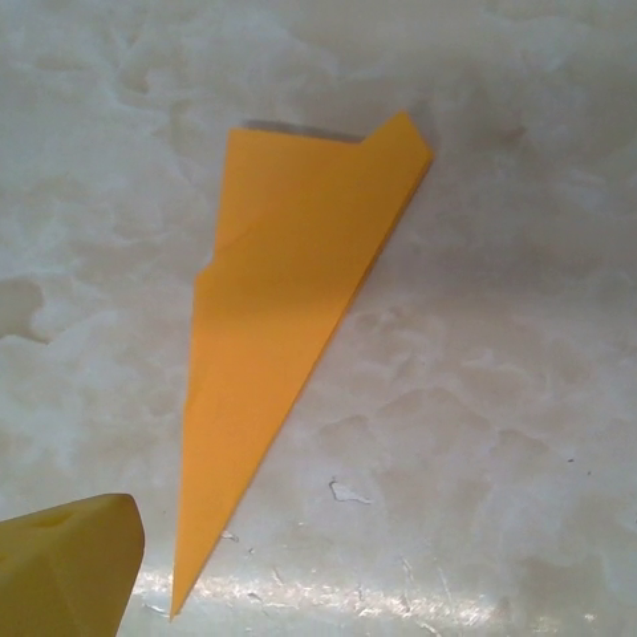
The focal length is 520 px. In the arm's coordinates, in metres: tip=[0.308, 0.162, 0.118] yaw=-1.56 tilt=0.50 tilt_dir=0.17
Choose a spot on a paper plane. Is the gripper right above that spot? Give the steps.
Paper plane: pixel (296, 305)
Going straight down, the gripper lands at: (421, 428)
Error right in the picture: about -0.046 m
Error up in the picture: about 0.048 m
Picture right, in the arm's axes = (cos(yaw), sin(yaw)) = (cos(-1.56), sin(-1.56)) = (0.011, -1.000)
Picture up, in the arm's axes = (-sin(yaw), cos(yaw)) = (1.000, 0.011)
Move = error right * picture right + error up * picture up = -0.046 * (0.011, -1.000) + 0.048 * (1.000, 0.011) = (0.047, 0.047) m
Goal = tip + move = (0.308, 0.162) + (0.047, 0.047) = (0.355, 0.209) m
Distance to move = sqrt(0.047^2 + 0.047^2) = 0.066 m
Lined up (within 0.02 m)? 0.066 >= 0.02, so no
